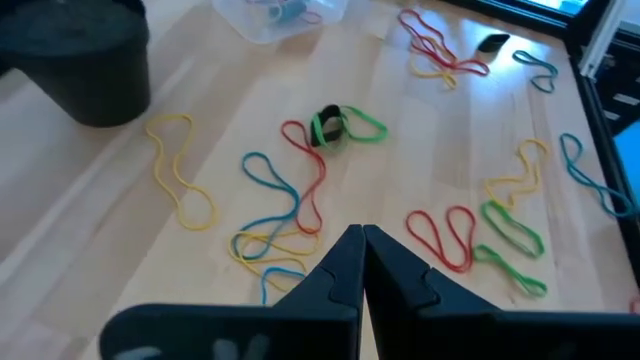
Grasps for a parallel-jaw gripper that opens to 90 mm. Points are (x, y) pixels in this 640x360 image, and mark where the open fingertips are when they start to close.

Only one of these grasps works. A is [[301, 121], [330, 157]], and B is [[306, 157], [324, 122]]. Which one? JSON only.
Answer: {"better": "A", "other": "blocked"}

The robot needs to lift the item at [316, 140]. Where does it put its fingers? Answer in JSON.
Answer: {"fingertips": [[304, 144], [328, 133]]}

